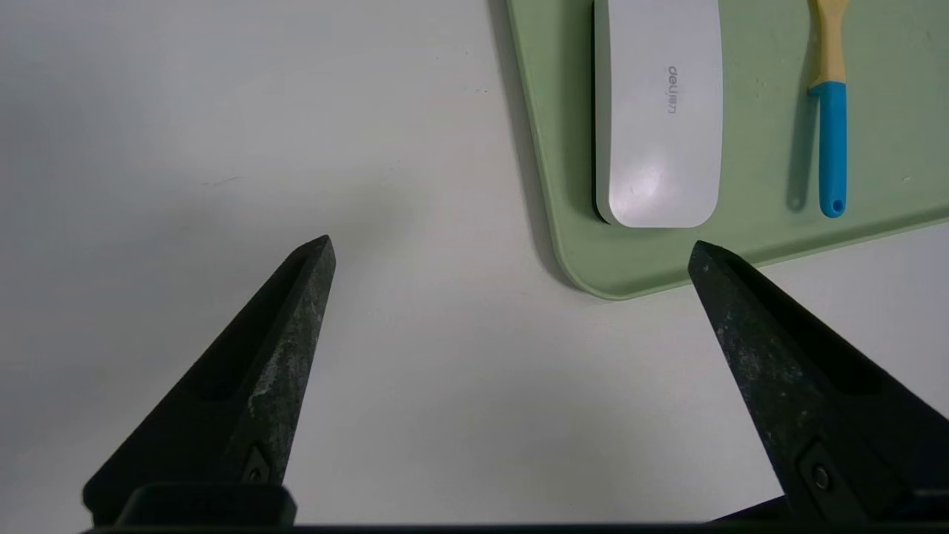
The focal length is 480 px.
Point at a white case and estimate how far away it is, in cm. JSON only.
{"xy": [655, 111], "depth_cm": 22.4}
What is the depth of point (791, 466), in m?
0.08
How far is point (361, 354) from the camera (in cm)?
23.4
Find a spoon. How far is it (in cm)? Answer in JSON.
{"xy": [832, 133], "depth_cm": 26.2}
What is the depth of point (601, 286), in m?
0.25
